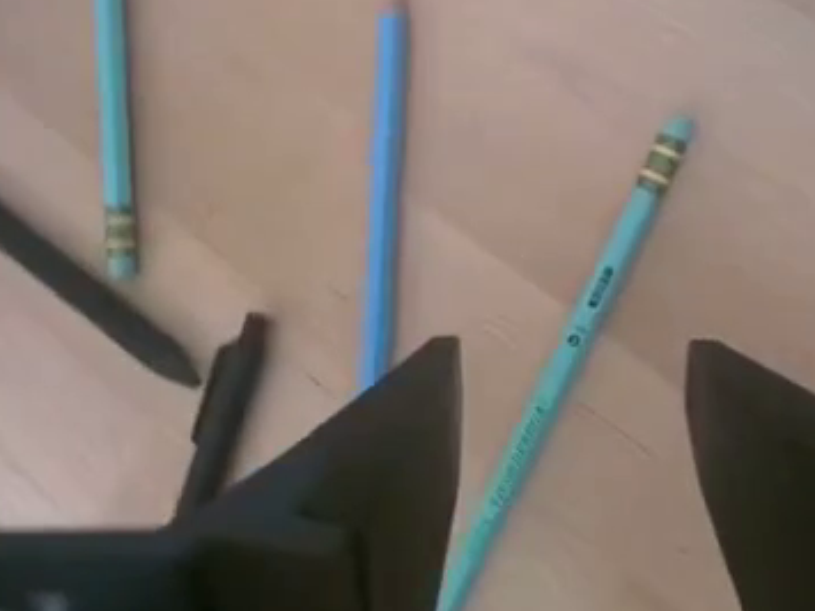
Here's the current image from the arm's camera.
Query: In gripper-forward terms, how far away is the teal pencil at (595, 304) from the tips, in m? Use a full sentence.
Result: The axial distance from the jaws to the teal pencil at (595, 304) is 0.079 metres.
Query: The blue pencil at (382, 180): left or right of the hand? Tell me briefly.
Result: The blue pencil at (382, 180) lies to the gripper's left.
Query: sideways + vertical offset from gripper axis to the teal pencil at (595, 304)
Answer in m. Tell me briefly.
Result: Go 0.008 metres right and 0.026 metres down.
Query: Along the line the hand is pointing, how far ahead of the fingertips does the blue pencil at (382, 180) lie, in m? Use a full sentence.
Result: Depth-wise, along the approach, the blue pencil at (382, 180) lies in front of the fingers by 0.098 metres.
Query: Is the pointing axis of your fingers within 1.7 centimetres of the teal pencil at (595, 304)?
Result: No
